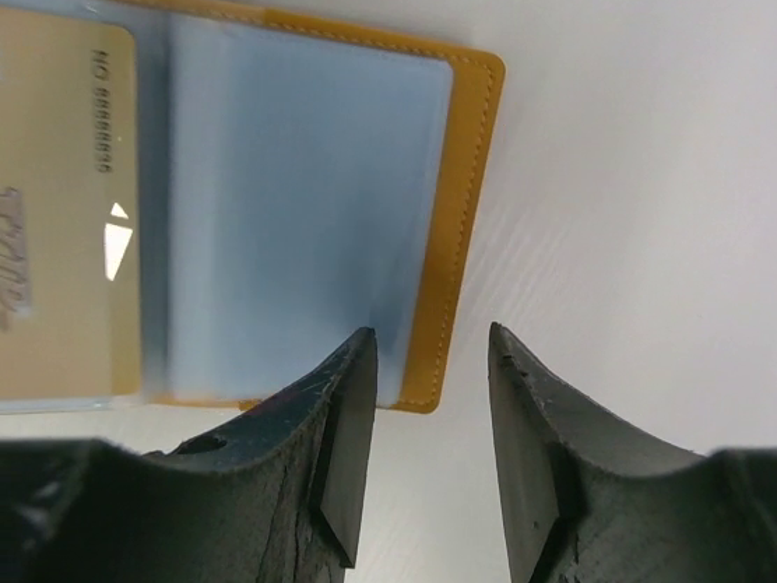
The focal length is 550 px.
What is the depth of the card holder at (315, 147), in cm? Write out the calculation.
True size: about 10.2 cm
Opposite edges: (176, 401), (254, 5)
Size in the image = sqrt((254 - 176)^2 + (401 - 5)^2) = 404 px
Depth = focal length * true size / size in the image = 550 * 10.2 / 404 = 13.9 cm
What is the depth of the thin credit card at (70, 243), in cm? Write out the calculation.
True size: about 8.6 cm
Opposite edges: (70, 18), (70, 397)
Size in the image = 397 - 18 = 379 px
Depth = focal length * true size / size in the image = 550 * 8.6 / 379 = 12.5 cm
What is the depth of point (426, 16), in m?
0.142
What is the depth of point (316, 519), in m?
0.072
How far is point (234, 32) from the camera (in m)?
0.121
